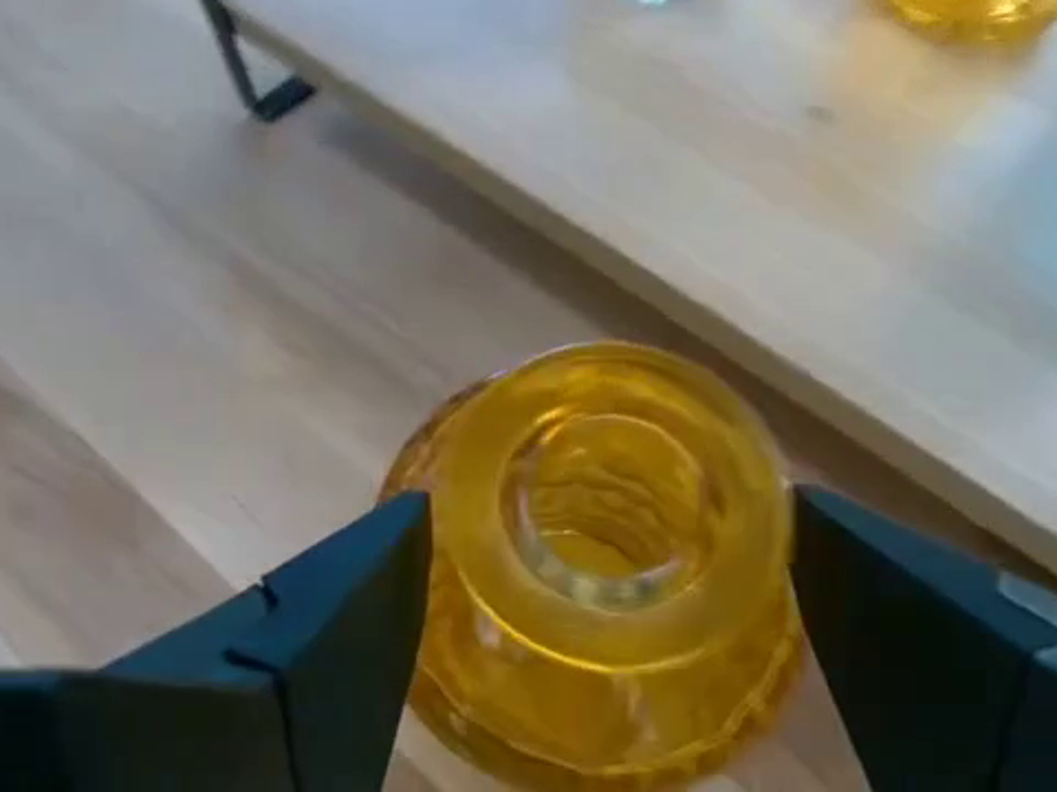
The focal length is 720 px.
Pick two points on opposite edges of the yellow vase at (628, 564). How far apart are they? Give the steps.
True size ≈ 4.8 cm
Opposite edges: (429, 590), (790, 544)
Size in pixels = √((790 - 429)² + (590 - 544)²) = 364 px
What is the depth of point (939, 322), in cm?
17.5
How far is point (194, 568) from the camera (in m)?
0.184
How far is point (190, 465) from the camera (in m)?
0.197
